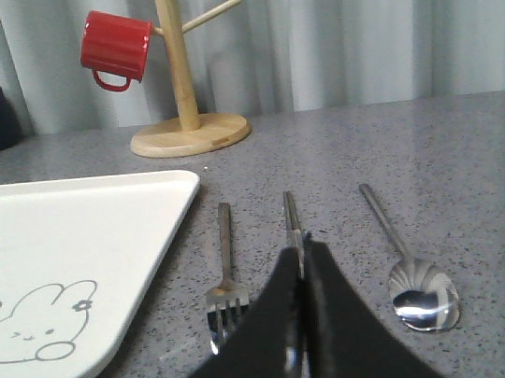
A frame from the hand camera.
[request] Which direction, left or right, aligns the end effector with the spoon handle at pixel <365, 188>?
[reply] right
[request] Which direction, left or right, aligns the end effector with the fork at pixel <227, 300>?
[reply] left
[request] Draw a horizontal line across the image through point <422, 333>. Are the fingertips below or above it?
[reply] above
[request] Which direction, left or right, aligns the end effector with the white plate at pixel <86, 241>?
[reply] left
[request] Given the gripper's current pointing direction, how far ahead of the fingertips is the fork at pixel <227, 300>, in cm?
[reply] 11.1 cm
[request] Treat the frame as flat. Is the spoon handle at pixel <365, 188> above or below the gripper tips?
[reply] above
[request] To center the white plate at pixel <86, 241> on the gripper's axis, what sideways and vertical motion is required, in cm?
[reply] left 16.8 cm; down 12.0 cm
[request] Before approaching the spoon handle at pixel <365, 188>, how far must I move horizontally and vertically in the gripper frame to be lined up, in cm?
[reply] right 5.5 cm; down 9.8 cm
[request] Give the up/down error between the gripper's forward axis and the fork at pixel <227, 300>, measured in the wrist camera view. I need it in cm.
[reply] down 9.4 cm
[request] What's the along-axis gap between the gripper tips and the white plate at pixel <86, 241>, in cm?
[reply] 21.5 cm
